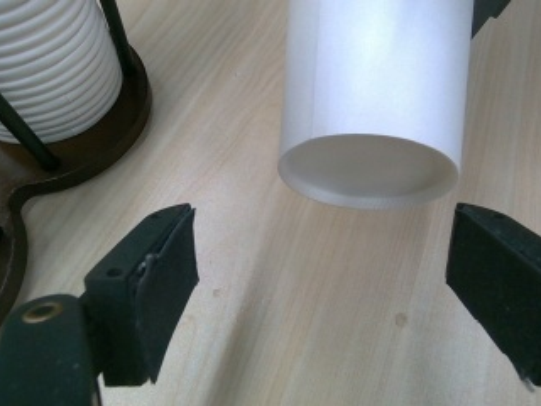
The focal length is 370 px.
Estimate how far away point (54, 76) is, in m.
0.148
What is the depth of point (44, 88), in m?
0.148
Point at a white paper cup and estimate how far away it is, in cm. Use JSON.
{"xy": [379, 56], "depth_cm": 9.0}
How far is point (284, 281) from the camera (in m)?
0.170
